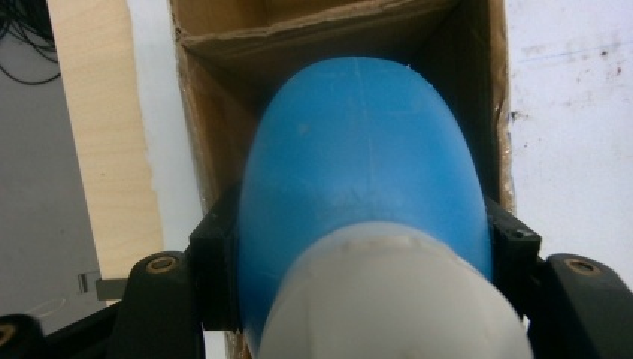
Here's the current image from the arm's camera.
Straight-line distance, the blue bottle at (357, 172) to pixel (20, 132): 1.40 meters.
The segment joining pixel (20, 231) and pixel (617, 141) has a length of 1.50 meters.
By my estimate, pixel (20, 132) is 1.06 meters from the camera.
Looking through the camera, the blue bottle at (357, 172) is about 0.07 meters away.
